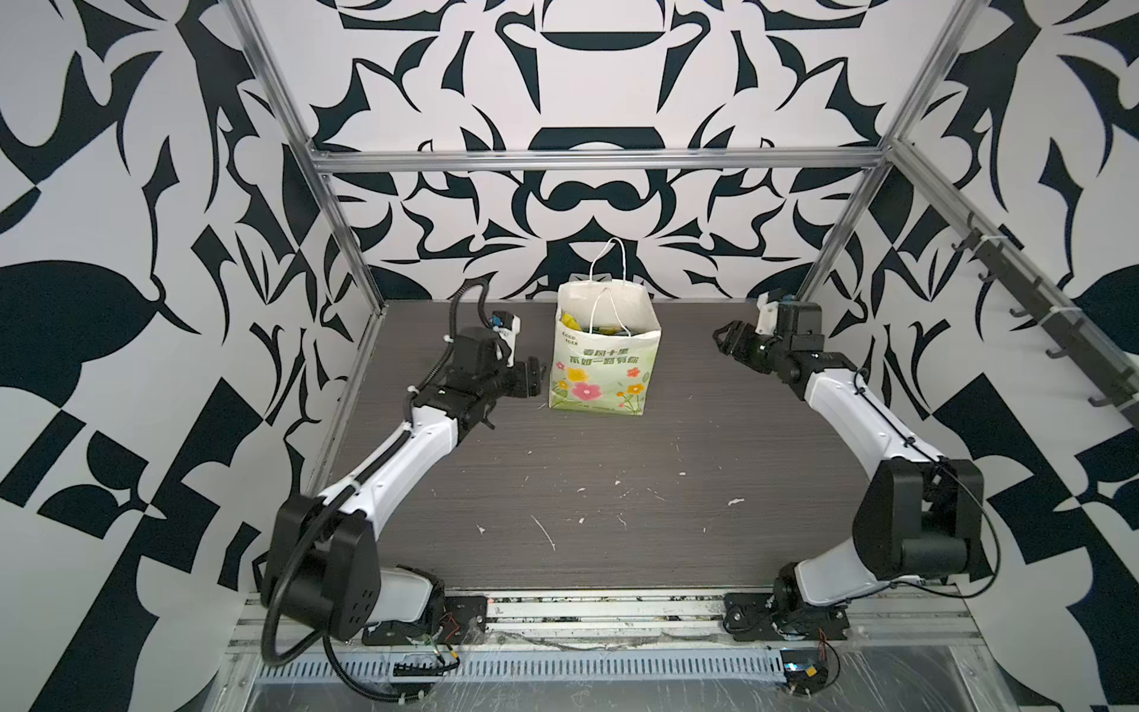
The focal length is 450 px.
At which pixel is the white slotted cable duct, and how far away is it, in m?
(753, 663), 0.717 m
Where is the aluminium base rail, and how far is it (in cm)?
(933, 616), 76.5 cm
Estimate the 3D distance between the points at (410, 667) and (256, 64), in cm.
107.2
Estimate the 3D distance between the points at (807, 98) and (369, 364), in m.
1.13
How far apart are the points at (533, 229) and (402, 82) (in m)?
0.41
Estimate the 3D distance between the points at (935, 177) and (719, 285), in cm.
52.5
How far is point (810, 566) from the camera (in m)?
0.64
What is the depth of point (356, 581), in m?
0.44
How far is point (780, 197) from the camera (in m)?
1.05
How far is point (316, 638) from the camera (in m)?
0.45
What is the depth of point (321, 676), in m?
0.71
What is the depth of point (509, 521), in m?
0.87
